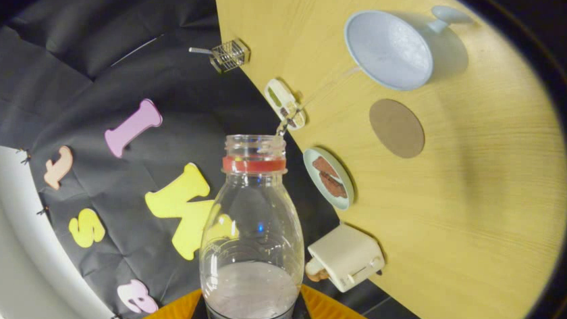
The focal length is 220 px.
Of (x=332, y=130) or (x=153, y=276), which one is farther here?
(x=153, y=276)

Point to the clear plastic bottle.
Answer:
(250, 253)

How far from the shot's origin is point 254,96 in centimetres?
83.7

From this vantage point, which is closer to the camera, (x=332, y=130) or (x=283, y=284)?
(x=283, y=284)

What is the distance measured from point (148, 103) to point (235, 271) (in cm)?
97.7

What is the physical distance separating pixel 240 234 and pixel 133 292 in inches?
47.18

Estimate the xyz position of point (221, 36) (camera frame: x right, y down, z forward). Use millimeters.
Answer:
(-180, -504, 634)

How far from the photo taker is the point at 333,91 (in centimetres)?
36.5

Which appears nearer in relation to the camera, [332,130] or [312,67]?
[312,67]

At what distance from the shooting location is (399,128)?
0.897ft

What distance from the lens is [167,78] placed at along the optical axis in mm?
828

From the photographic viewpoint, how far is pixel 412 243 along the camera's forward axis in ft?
1.121

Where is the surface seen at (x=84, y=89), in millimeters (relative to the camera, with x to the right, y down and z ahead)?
(-1020, -529, 785)

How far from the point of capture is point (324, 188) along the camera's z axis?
628mm

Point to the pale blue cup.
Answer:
(389,49)

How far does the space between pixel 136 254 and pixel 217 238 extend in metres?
1.023

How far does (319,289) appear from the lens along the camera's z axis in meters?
0.749

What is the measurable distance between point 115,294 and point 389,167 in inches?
54.35

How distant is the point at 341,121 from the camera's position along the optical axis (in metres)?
0.399
